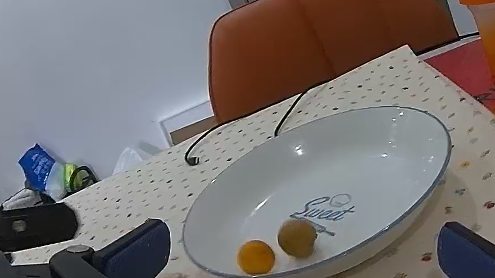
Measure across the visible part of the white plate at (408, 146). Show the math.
Physical size ≈ 19.2 cm
Edges: (189, 257), (450, 141)
Apparent size = sqrt((450 - 189)^2 + (257 - 141)^2) = 286 px
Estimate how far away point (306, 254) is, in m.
0.27
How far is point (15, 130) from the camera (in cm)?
186.1
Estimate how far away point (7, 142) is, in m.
1.88
